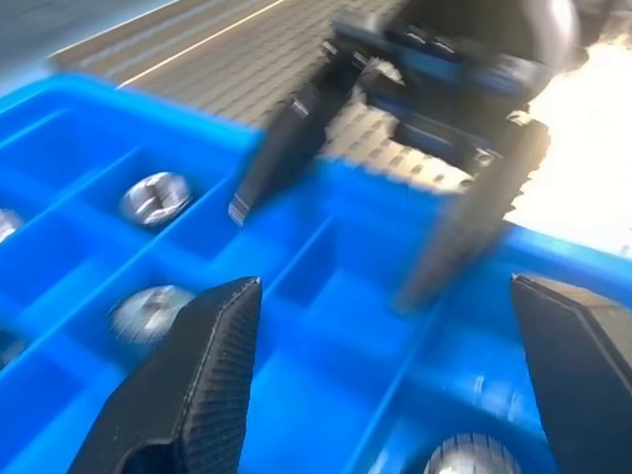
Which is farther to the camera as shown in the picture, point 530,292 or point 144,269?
point 144,269

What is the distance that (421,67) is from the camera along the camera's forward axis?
16.5 centimetres

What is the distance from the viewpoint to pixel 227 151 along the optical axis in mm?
219

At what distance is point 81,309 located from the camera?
0.596ft

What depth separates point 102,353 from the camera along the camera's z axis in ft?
0.646

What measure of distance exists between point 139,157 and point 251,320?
175mm

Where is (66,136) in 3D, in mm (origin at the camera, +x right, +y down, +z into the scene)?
(-134, -54, 268)

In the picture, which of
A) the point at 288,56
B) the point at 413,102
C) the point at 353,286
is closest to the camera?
the point at 413,102

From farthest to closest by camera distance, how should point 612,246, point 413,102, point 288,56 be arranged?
point 288,56 > point 612,246 > point 413,102

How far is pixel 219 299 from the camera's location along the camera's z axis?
0.088 m

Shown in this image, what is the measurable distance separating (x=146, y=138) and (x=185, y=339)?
19.1 cm

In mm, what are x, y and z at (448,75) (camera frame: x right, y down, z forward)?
(43, -52, 158)

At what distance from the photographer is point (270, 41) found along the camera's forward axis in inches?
19.28

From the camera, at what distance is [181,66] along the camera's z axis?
1.521ft

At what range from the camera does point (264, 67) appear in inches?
17.70

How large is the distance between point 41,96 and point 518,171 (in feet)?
0.779

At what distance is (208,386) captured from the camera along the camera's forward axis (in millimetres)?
69

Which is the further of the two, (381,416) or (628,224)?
(628,224)

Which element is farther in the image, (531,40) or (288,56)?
(288,56)

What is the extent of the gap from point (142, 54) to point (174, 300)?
1.180 feet

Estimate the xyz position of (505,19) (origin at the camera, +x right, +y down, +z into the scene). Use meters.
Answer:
(0.057, -0.065, 0.145)

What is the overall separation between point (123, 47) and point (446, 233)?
1.416 feet

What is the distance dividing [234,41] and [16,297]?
14.03 inches
